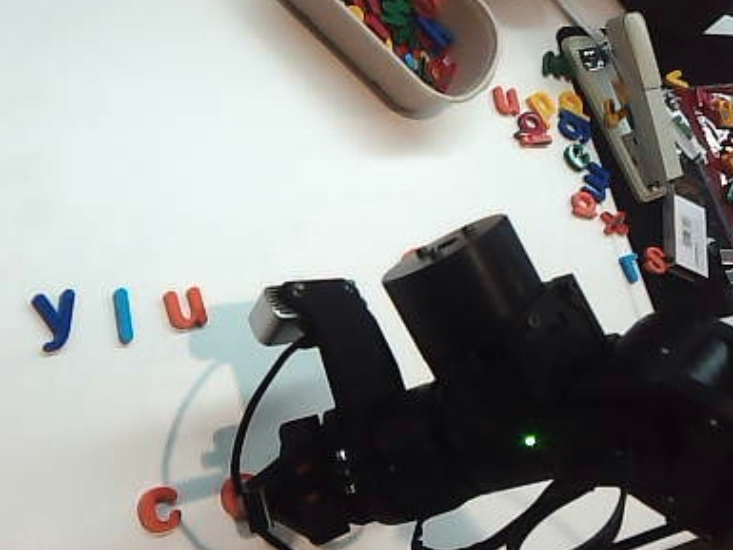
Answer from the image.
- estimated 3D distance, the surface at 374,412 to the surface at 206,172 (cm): 22.0
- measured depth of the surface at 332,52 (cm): 64.2
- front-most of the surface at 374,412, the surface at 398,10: surface at 374,412
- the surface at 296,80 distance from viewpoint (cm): 61.6
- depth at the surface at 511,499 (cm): 58.7
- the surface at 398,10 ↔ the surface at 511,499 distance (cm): 36.9
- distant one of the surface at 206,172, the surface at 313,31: surface at 313,31
